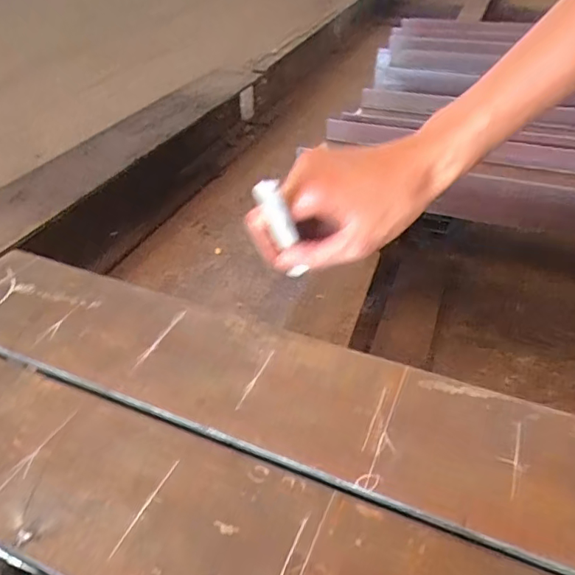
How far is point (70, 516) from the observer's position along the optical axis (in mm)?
490

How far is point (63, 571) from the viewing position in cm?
45.0

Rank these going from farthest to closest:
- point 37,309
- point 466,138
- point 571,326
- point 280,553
1. point 571,326
2. point 37,309
3. point 280,553
4. point 466,138

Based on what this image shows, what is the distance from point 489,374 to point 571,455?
4.820 feet

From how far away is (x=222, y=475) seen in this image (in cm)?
53.3

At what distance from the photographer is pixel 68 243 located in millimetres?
2123

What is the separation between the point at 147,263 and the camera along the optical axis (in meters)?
2.289

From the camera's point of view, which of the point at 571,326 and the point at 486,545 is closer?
the point at 486,545

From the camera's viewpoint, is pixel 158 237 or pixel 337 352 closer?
pixel 337 352

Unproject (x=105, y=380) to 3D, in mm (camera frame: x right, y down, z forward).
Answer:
(-220, 112, 608)

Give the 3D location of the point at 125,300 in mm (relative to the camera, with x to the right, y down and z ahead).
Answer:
(-229, 18, 713)

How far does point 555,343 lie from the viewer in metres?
2.009

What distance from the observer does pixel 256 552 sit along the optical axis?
0.466 m

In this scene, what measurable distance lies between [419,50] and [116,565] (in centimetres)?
269.7

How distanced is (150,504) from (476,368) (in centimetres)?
179.3

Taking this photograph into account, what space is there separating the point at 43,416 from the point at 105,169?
1.708 metres

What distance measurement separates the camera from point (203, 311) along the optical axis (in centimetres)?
69.8

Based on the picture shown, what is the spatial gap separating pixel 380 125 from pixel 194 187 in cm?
95.0

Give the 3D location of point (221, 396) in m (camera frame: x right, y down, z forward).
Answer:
(-0.077, 0.127, 0.586)

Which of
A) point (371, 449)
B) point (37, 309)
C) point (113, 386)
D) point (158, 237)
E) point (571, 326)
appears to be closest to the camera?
point (371, 449)

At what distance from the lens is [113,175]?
2.118 meters

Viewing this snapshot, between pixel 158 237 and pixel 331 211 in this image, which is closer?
pixel 331 211

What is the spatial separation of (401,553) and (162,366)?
33.9cm
